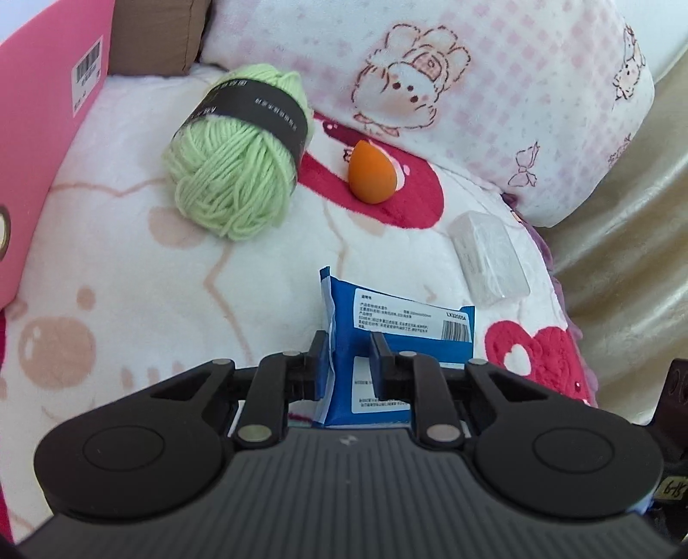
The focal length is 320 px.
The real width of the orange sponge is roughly 38 mm.
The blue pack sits 160 mm from the camera.
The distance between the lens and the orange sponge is 243 mm.
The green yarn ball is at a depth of 142 mm.
